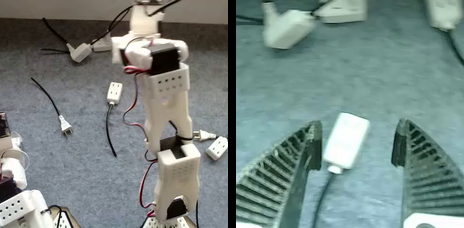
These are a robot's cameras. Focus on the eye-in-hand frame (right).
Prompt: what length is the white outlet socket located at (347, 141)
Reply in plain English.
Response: Maybe 6.1 cm.

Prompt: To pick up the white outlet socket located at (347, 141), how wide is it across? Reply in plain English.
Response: 3.4 cm or so.

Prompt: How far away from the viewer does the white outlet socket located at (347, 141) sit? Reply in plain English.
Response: Estimated at 30.0 cm.

